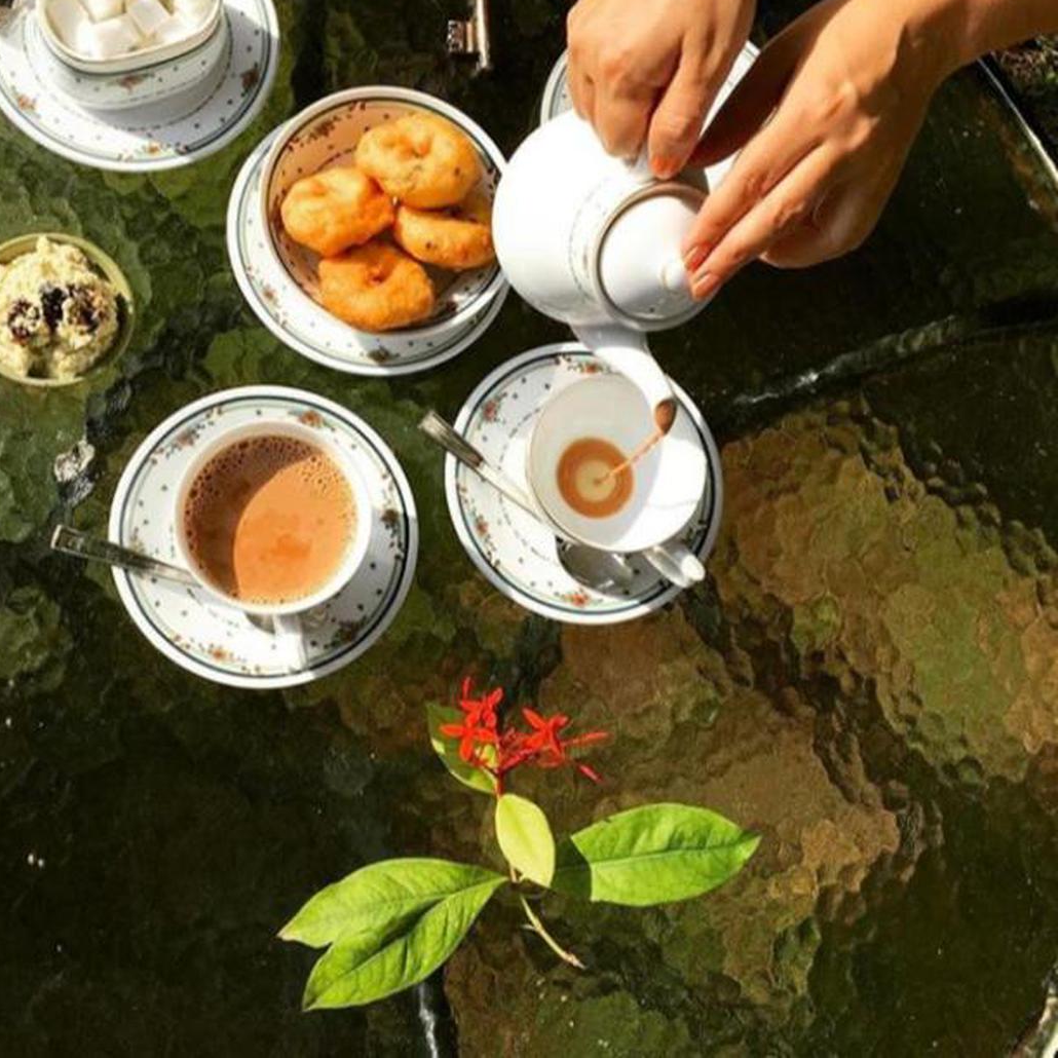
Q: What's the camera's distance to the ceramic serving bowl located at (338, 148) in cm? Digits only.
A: 102.6
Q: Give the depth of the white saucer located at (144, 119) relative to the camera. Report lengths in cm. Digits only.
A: 102.3
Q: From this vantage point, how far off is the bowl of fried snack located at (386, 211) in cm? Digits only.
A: 100.6
